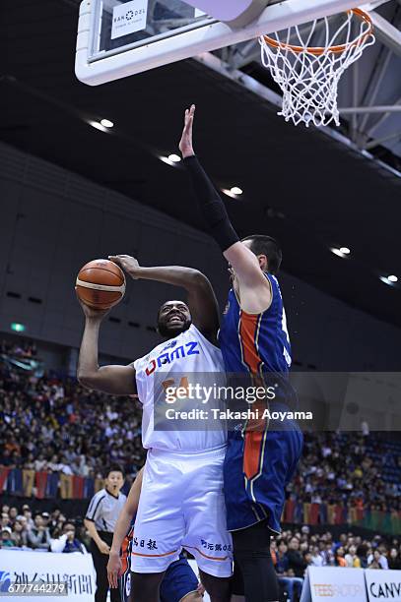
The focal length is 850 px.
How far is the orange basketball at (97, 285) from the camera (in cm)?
410.2
